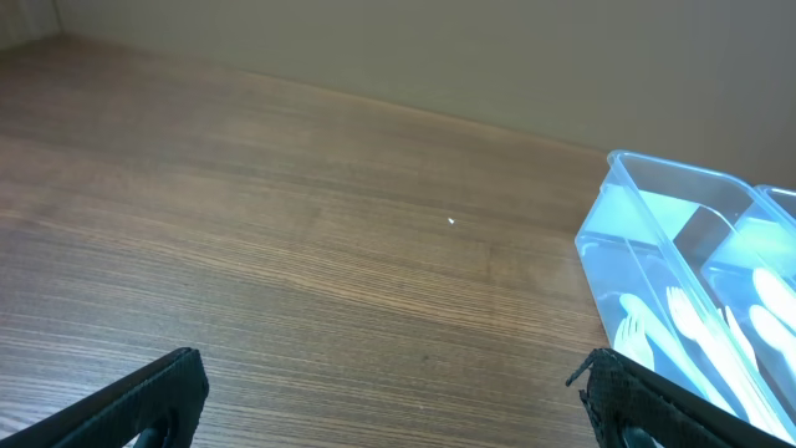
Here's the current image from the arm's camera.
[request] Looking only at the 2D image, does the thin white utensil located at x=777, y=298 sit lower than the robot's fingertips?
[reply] no
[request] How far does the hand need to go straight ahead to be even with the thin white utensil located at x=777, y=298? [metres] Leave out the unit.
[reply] 0.19
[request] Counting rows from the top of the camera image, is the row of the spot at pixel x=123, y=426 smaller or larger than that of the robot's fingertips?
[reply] larger
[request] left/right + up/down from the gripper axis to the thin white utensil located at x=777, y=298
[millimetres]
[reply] right: 305; down: 121
